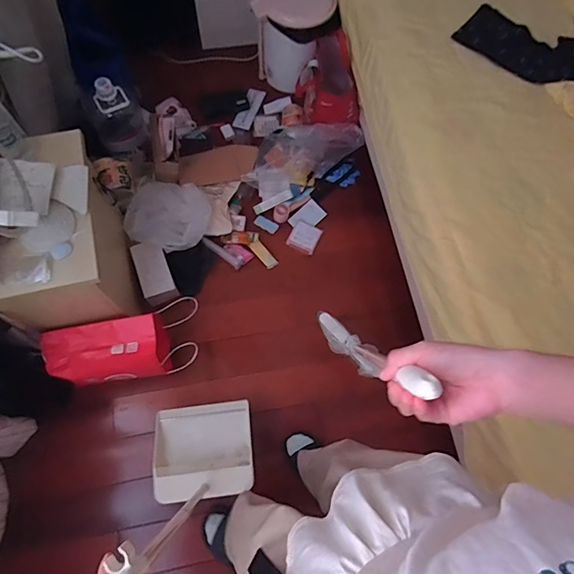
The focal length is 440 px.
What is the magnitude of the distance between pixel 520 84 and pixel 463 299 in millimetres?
699

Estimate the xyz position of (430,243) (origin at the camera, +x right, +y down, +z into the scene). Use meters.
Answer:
(0.365, -0.110, 1.107)

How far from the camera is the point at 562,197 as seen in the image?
1.120m

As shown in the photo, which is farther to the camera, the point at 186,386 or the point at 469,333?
the point at 186,386

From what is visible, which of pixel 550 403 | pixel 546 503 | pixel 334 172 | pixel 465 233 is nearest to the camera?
pixel 546 503

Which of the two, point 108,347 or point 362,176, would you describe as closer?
point 108,347

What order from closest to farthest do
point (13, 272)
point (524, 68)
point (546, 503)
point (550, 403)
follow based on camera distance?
point (546, 503) → point (550, 403) → point (13, 272) → point (524, 68)

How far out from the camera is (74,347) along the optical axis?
1153mm

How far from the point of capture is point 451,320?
108.3cm

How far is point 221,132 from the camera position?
1.680m

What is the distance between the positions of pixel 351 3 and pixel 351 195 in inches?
24.78

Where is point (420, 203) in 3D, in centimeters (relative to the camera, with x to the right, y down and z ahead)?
(35.0, -21.8, 114.3)

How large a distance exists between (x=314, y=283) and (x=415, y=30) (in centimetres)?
85.4

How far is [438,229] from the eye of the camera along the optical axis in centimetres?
109.5

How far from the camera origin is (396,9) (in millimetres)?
1389

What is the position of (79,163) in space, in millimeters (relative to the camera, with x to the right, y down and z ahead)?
(-517, -308, 1088)

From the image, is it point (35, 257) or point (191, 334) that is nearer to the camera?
point (35, 257)

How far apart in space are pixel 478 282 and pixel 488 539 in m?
0.853

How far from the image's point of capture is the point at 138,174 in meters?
1.554

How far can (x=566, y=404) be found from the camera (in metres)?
0.335

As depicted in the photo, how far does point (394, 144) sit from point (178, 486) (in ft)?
3.557

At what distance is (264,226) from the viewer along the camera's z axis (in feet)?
5.074

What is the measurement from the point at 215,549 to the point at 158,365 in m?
0.512
